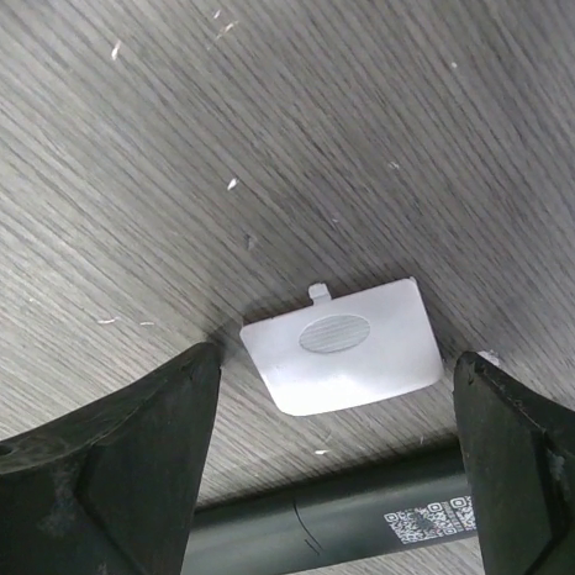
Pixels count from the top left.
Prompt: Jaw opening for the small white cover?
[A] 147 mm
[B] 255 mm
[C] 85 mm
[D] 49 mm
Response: D

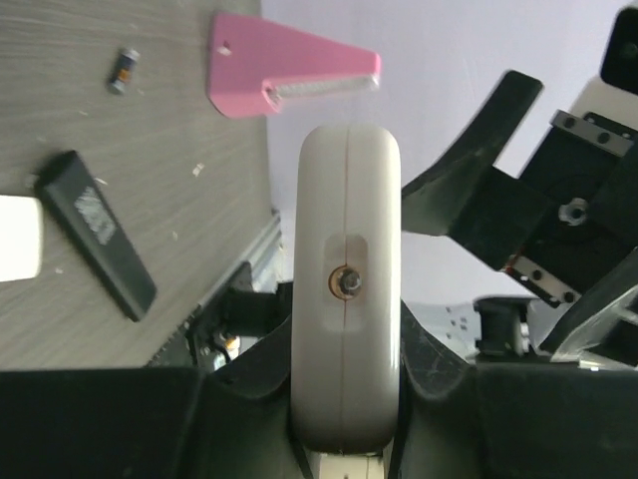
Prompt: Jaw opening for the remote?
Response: 18 mm

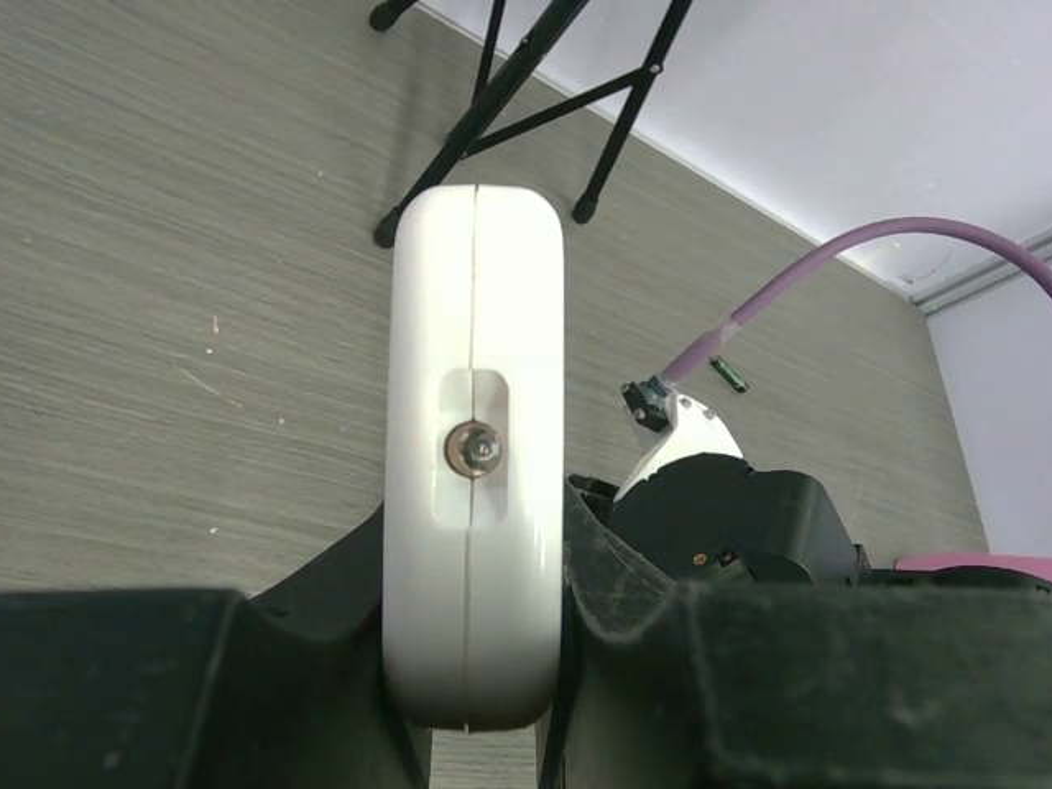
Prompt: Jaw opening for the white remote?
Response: 19 mm

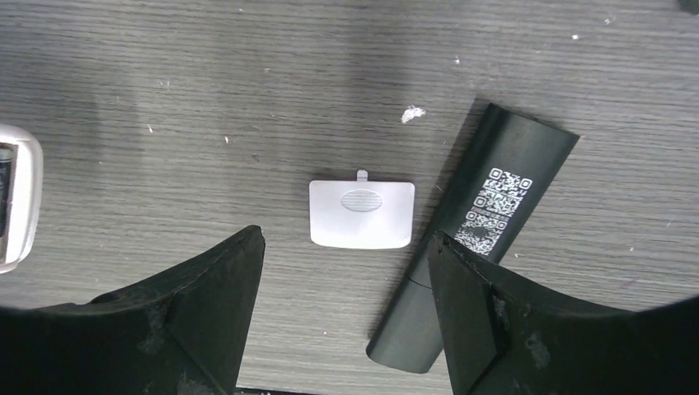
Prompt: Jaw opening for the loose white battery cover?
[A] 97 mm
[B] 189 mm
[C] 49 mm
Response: C

